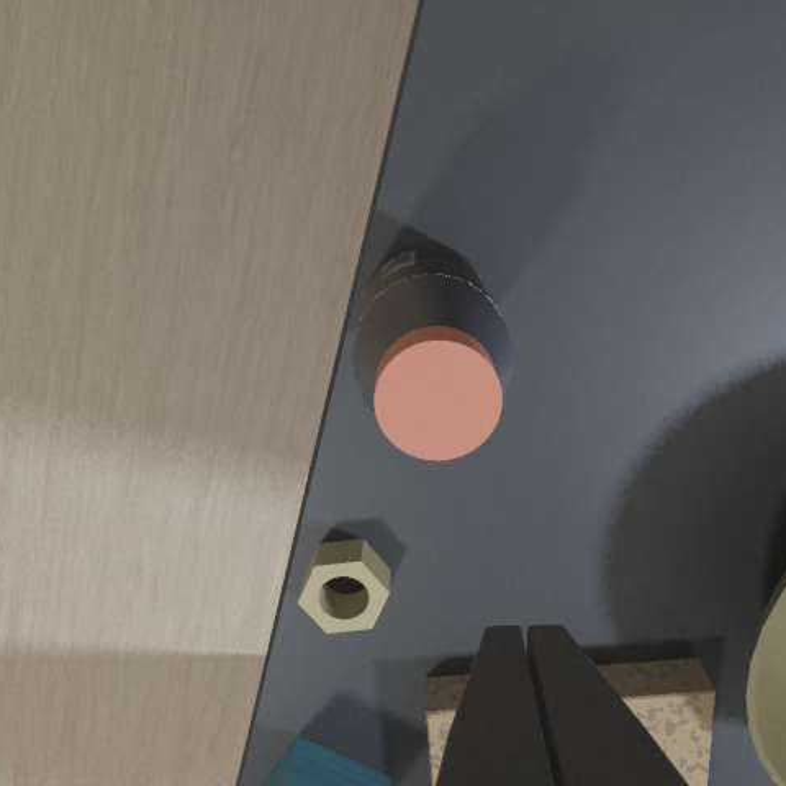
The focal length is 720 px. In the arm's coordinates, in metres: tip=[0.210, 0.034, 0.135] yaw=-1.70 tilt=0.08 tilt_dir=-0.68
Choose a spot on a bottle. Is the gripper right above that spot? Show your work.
Bottle: at (431, 352)
Going straight down, the gripper lands at: (469, 425)
Gap right in the image: about -0.009 m
Gap up in the image: about 0.026 m
Image right, in the arm's axes = (cos(yaw), sin(yaw)) = (cos(-1.70), sin(-1.70)) = (-0.129, -0.992)
Image up, in the arm's axes = (-sin(yaw), cos(yaw)) = (0.992, -0.129)
Move = gap right * image right + gap up * image up = -0.009 * (-0.129, -0.992) + 0.026 * (0.992, -0.129) = (0.027, 0.006) m
New position = tip + move = (0.210, 0.034) + (0.027, 0.006) = (0.237, 0.040) m
Length of the move = sqrt(0.027^2 + 0.006^2) = 0.028 m
Lined up (within 0.02 m)? 0.028 >= 0.02, so no
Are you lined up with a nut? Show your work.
Nut: at (339, 605)
Going straight down, the gripper lands at: (469, 425)
Gap right in the image: about -0.049 m
Gap up in the image: about -0.110 m
Image right, in the arm's axes = (cos(yaw), sin(yaw)) = (cos(-1.70), sin(-1.70)) = (-0.129, -0.992)
Image up, in the arm's axes = (-sin(yaw), cos(yaw)) = (0.992, -0.129)
Move = gap right * image right + gap up * image up = -0.049 * (-0.129, -0.992) + (-0.110) * (0.992, -0.129) = (-0.103, 0.063) m
New position = tip + move = (0.210, 0.034) + (-0.103, 0.063) = (0.107, 0.097) m
Length of the move = sqrt((-0.103)^2 + 0.063^2) = 0.121 m
Lined up (within 0.02 m)? 0.121 >= 0.02, so no
